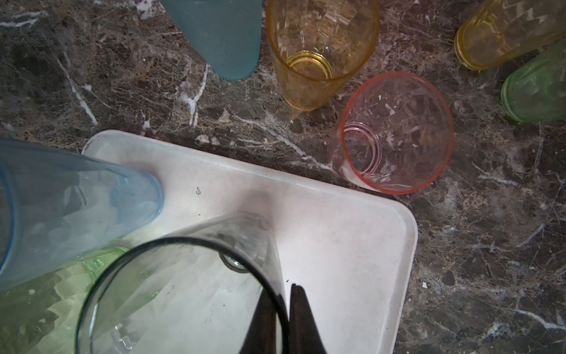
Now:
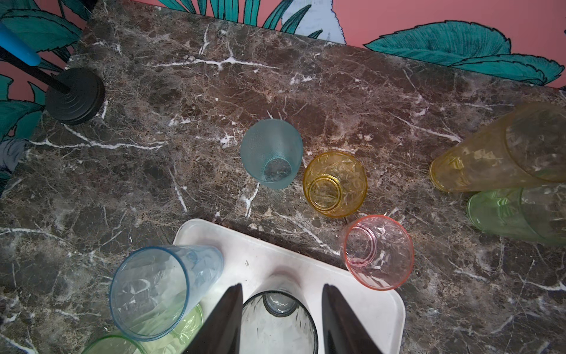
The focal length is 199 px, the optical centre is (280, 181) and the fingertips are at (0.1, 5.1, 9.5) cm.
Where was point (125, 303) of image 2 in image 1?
out of view
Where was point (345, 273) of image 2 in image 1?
[339, 190]
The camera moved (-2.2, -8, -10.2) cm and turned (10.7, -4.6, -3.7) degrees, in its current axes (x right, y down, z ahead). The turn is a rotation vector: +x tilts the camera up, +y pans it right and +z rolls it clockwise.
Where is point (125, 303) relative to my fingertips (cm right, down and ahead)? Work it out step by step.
Match in image 1: out of view, so can't triangulate
Depth ≈ 20.2 cm
Right of the camera ≈ -15.8 cm
Down from the camera ≈ 11.6 cm
From the fingertips = (right, down, depth) − fingertips = (-15.8, 11.6, 20.2) − (0.1, 5.1, 9.5) = (-15.9, 6.5, 10.7) cm
Between the fingers? no
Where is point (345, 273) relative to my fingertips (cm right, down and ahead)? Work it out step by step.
Match in image 1: (339, 190)
Lens distortion: small, but non-square pixels can throw off triangulation
Depth ≈ 31.9 cm
Right of the camera ≈ 10.5 cm
Down from the camera ≈ 13.6 cm
From the fingertips = (right, down, depth) − fingertips = (10.5, 13.6, 31.9) − (0.1, 5.1, 9.5) = (10.4, 8.5, 22.4) cm
Between the fingers? no
